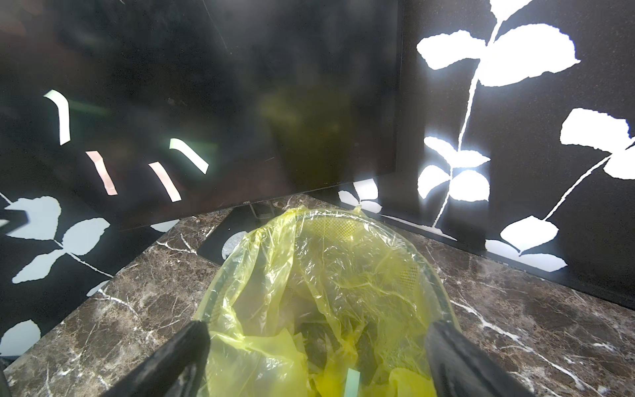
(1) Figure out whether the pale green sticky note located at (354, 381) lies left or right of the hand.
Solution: right
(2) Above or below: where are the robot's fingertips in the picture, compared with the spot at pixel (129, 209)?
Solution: below
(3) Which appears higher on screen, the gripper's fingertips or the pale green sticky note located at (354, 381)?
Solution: the gripper's fingertips
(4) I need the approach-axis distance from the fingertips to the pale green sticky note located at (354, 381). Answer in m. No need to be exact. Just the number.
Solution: 0.13
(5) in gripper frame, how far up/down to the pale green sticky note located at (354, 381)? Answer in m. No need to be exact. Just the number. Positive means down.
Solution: 0.29
